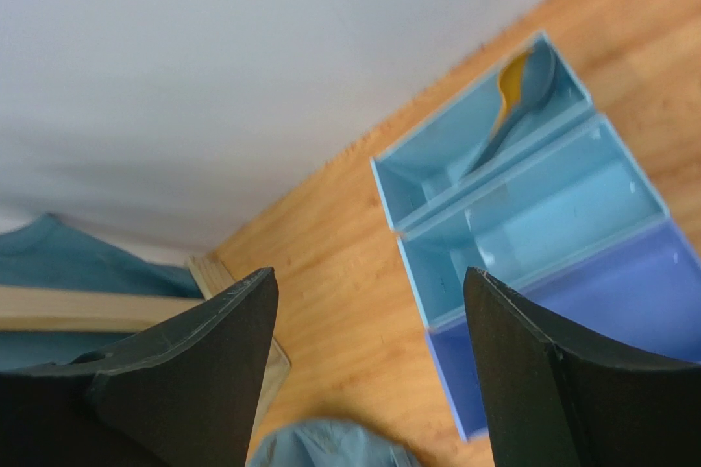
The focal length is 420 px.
the tray at 546,219 sideways distance from gripper (m; count right as positive) ... +0.141
TCP lateral offset to the yellow spoon at 518,89 (m; count right as positive) ... +0.112
the tray at 546,219 along-axis offset from the jaw tips (m) ... 0.139
the yellow spoon at 518,89 forward offset from the jaw tips along the tool axis (m) ... 0.200
